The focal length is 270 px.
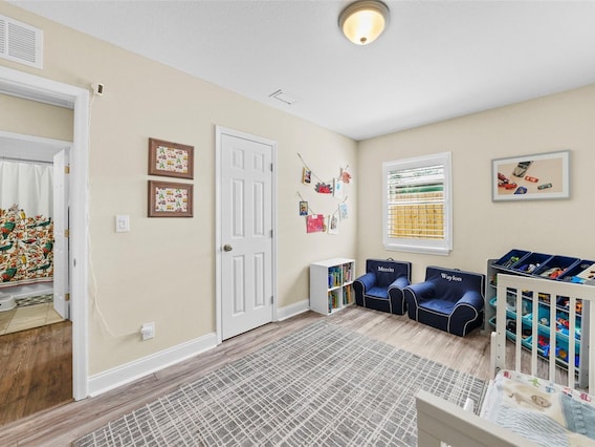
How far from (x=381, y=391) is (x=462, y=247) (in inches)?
88.9

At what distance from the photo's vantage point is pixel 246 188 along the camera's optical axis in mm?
2893

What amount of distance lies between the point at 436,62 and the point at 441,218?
1993mm

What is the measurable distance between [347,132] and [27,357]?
14.3 ft

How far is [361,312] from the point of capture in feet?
11.5

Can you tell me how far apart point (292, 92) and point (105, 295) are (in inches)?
96.4

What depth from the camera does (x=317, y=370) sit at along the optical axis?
2.17 m

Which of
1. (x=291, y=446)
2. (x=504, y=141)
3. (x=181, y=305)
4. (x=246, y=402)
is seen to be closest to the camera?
(x=291, y=446)

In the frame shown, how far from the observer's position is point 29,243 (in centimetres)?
413

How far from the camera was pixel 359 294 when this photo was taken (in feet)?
12.1

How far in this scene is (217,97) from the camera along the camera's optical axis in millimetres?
2632

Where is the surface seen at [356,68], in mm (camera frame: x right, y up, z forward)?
(513, 1335, 2292)

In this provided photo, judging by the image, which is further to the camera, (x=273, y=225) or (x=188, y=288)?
(x=273, y=225)

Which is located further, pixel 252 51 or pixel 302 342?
pixel 302 342

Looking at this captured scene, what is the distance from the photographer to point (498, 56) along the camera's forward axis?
2.08m

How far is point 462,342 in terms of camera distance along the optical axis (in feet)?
8.64

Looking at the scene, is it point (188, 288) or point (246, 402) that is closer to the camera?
point (246, 402)

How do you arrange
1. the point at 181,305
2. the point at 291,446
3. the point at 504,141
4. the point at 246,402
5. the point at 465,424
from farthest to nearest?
the point at 504,141 > the point at 181,305 > the point at 246,402 > the point at 291,446 > the point at 465,424

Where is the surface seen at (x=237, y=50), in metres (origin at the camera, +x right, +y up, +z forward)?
(-0.47, 1.34, 2.08)

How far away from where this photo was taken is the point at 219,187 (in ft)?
8.65

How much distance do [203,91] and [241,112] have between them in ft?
1.39

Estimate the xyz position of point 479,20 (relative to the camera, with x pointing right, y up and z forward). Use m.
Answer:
(1.19, 1.33, 1.72)

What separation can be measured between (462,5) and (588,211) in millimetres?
2351
